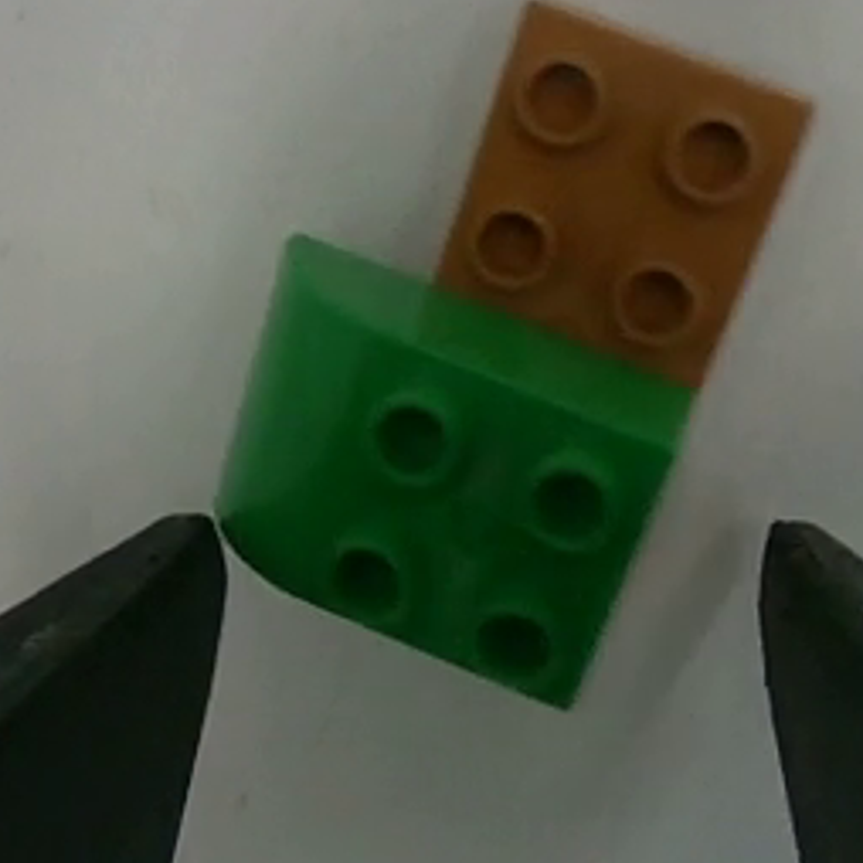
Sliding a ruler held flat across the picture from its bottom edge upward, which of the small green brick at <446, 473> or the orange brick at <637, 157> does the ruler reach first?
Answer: The small green brick.
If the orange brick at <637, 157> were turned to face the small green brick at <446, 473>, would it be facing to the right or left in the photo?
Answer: Left.
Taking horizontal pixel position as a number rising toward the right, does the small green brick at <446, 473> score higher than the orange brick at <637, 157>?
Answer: No.
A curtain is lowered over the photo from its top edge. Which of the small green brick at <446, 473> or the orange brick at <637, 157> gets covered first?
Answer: The orange brick.
